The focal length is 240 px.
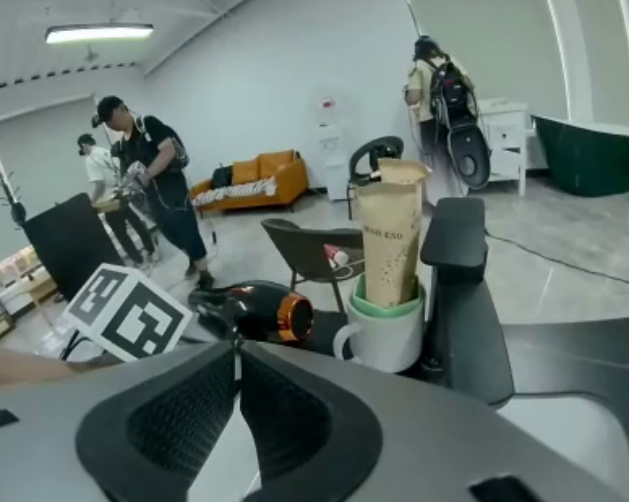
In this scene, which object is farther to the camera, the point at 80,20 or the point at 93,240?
the point at 80,20

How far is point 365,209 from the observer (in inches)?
7.40

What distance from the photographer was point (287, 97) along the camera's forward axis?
256.3 cm

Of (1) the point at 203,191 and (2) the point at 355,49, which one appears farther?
(1) the point at 203,191

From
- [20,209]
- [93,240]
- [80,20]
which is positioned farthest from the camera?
[20,209]

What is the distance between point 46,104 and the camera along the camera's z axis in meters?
1.557

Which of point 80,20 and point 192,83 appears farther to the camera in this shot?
point 192,83

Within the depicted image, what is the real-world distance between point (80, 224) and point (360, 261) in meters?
1.326

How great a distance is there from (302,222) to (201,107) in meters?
2.292

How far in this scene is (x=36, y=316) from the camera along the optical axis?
1667 mm

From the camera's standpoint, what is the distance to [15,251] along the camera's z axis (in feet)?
5.392

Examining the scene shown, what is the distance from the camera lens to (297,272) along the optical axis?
114.3 cm

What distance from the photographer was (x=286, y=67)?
2.367 metres

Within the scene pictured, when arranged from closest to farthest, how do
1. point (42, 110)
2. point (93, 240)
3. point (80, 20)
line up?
point (93, 240) < point (80, 20) < point (42, 110)

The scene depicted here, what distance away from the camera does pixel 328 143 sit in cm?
246.5

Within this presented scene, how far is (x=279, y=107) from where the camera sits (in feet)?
8.680

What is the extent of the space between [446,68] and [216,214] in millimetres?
3021

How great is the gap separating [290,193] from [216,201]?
102.3 cm

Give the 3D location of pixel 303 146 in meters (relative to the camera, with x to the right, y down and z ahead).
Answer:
(-0.088, -1.266, 2.849)

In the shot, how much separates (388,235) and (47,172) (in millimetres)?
3943

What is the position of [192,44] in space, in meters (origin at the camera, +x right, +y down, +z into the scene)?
(-1.507, -2.845, 2.357)

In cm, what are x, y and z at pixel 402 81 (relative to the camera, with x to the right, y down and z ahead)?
(99.2, -166.0, 220.2)

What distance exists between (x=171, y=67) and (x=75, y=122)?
1674 millimetres
